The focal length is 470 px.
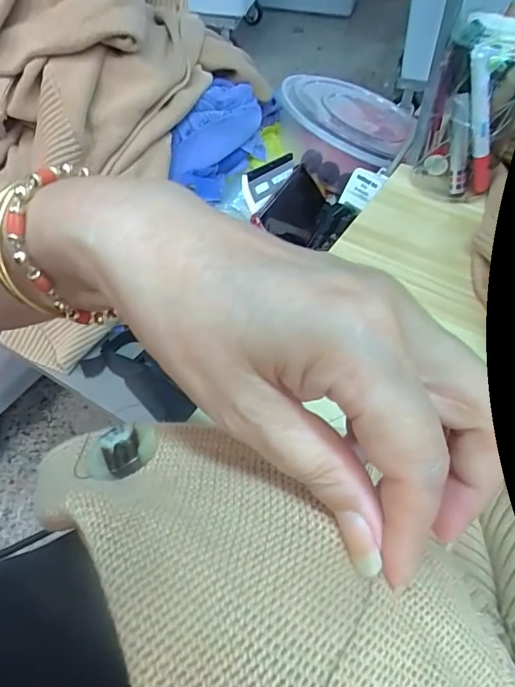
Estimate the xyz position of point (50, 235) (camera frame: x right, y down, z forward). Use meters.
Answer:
(-0.071, -0.037, 0.160)

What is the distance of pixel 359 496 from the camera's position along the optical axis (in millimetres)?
135

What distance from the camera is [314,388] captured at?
0.407 feet

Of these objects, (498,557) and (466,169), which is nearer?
(498,557)

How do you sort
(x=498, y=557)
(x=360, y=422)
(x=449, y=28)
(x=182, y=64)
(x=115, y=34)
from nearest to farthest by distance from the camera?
1. (x=360, y=422)
2. (x=498, y=557)
3. (x=449, y=28)
4. (x=115, y=34)
5. (x=182, y=64)

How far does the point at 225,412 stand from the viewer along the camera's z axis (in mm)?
134

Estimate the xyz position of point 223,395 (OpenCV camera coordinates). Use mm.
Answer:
(-9, 15, 132)

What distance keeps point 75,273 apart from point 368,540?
12.9 centimetres

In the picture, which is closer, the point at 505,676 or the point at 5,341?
the point at 505,676

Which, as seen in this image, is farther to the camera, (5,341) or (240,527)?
(5,341)

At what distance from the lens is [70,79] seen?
495 millimetres

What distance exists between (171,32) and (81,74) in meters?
0.15

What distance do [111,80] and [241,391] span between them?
1.610 ft

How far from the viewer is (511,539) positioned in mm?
251

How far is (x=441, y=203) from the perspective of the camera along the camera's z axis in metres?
0.49

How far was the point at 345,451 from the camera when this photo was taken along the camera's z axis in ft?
0.45

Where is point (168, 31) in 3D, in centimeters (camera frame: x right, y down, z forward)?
(-10.6, -37.1, 55.6)

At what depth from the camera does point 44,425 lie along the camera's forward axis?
1.12m

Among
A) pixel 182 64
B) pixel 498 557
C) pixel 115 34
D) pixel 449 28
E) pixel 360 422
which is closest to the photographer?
pixel 360 422

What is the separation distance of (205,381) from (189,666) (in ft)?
0.27

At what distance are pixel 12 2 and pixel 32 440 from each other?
2.902ft

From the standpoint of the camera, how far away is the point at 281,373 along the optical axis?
12.5 cm

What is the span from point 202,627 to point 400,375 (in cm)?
9.4
